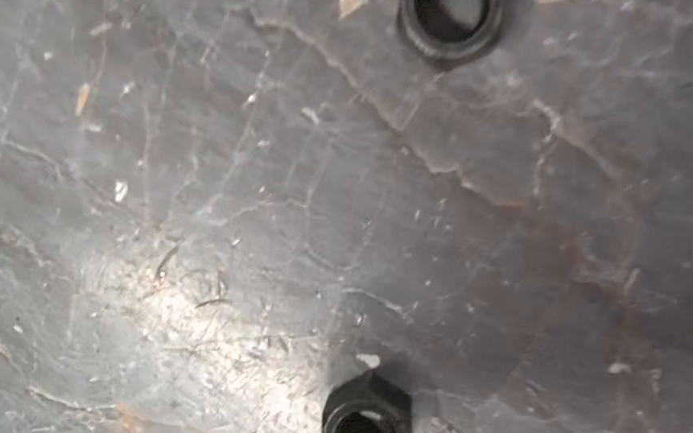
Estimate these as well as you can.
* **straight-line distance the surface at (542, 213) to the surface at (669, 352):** 4 centimetres.
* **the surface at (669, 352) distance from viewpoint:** 12 centimetres.
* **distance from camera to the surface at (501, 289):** 12 centimetres.
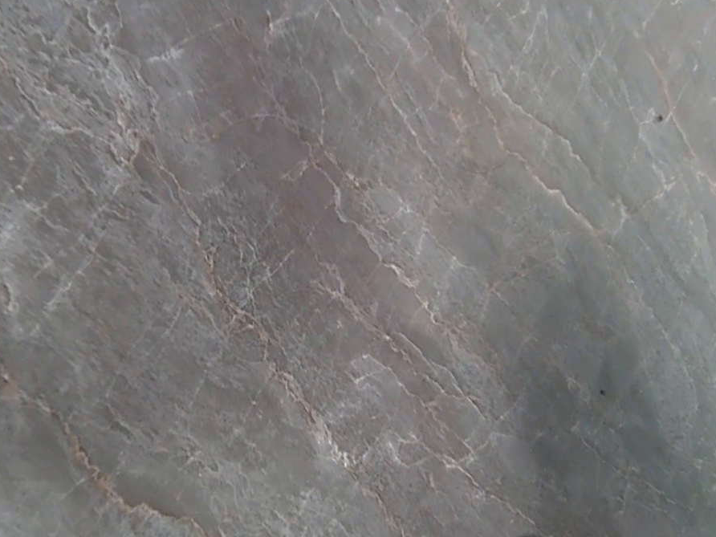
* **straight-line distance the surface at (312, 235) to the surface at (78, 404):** 9 centimetres.
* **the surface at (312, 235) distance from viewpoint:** 19 centimetres.
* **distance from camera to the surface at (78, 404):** 14 centimetres.
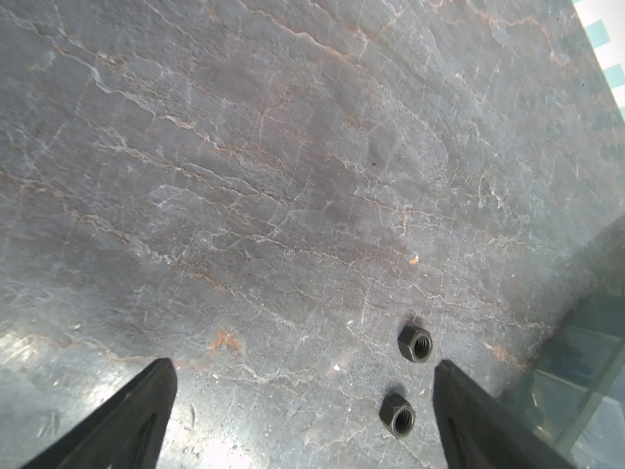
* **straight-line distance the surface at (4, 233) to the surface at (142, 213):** 5 centimetres.
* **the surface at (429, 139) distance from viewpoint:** 20 centimetres.
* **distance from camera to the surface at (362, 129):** 18 centimetres.
